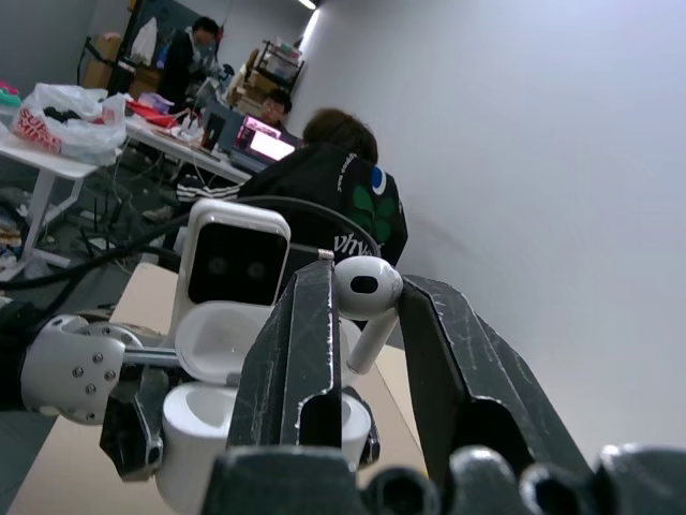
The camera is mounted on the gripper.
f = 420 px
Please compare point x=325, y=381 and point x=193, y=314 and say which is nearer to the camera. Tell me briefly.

Point x=325, y=381 is closest.

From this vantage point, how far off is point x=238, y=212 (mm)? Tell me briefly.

I'd estimate 186 millimetres.

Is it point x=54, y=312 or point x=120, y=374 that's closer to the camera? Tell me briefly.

point x=120, y=374

